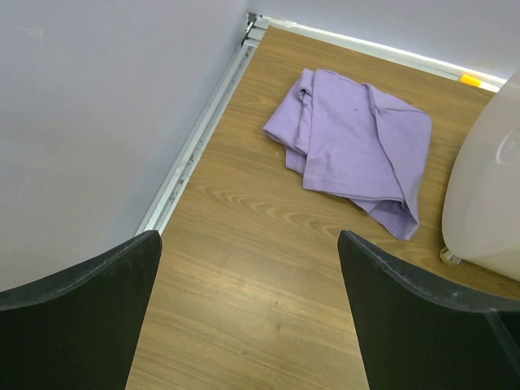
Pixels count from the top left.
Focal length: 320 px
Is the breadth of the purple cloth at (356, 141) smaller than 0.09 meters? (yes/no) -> no
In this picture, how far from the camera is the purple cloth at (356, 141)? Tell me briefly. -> Approximately 0.416 meters.
